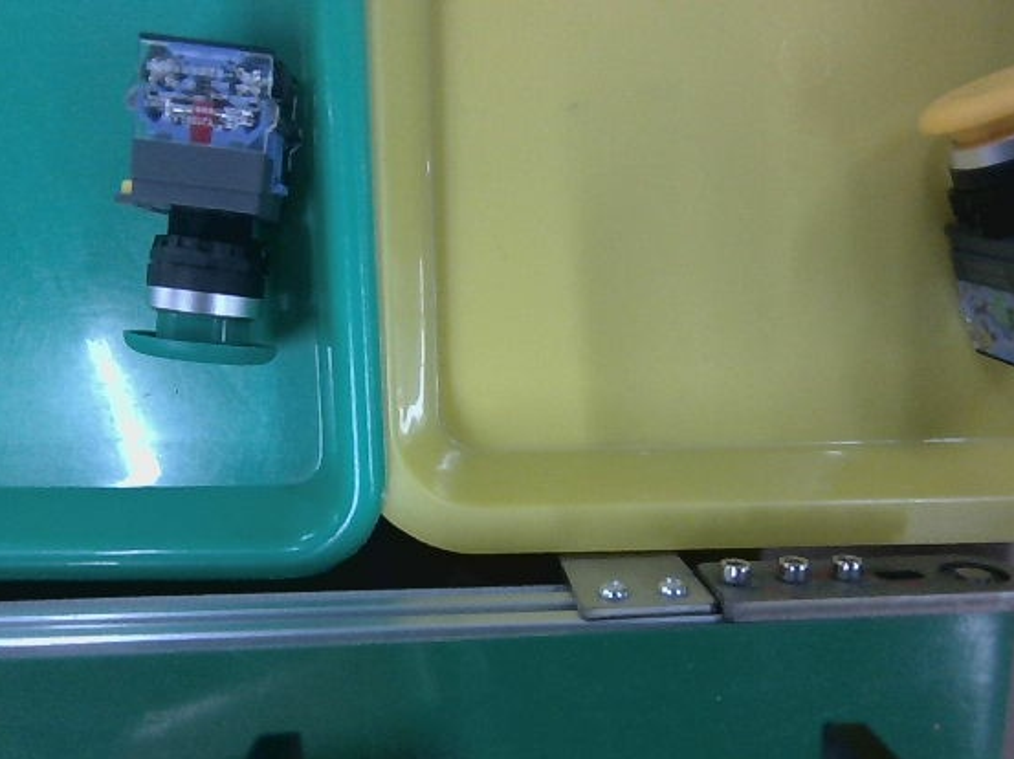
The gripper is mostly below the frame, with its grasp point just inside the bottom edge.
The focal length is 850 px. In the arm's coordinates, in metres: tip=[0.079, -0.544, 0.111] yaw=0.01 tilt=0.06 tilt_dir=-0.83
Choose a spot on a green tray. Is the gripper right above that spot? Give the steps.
Green tray: pixel (68, 453)
Going straight down, the gripper lands at: (535, 652)
Error right in the picture ≈ -0.134 m
Error up in the picture ≈ 0.042 m
Picture right, in the arm's axes = (cos(yaw), sin(yaw)) = (cos(0.01), sin(0.01)) = (1.000, 0.010)
Picture up, in the arm's axes = (-sin(yaw), cos(yaw)) = (-0.010, 1.000)
Move = error right · picture right + error up · picture up = -0.134 · (1.000, 0.010) + 0.042 · (-0.010, 1.000) = (-0.134, 0.041) m
Goal = tip + move = (0.079, -0.544) + (-0.134, 0.041) = (-0.055, -0.503) m
Distance to move = √((-0.134)² + 0.041²) = 0.140 m
Lined up (within 0.02 m)? 0.140 ≥ 0.02, so no
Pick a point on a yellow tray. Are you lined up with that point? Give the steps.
Yellow tray: pixel (675, 329)
Going straight down, the gripper lands at: (535, 652)
Error right in the picture ≈ 0.049 m
Error up in the picture ≈ 0.074 m
Picture right, in the arm's axes = (cos(yaw), sin(yaw)) = (cos(0.01), sin(0.01)) = (1.000, 0.010)
Picture up, in the arm's axes = (-sin(yaw), cos(yaw)) = (-0.010, 1.000)
Move = error right · picture right + error up · picture up = 0.049 · (1.000, 0.010) + 0.074 · (-0.010, 1.000) = (0.048, 0.074) m
Goal = tip + move = (0.079, -0.544) + (0.048, 0.074) = (0.127, -0.470) m
Distance to move = √(0.048² + 0.074²) = 0.088 m
Lined up (within 0.02 m)? 0.088 ≥ 0.02, so no
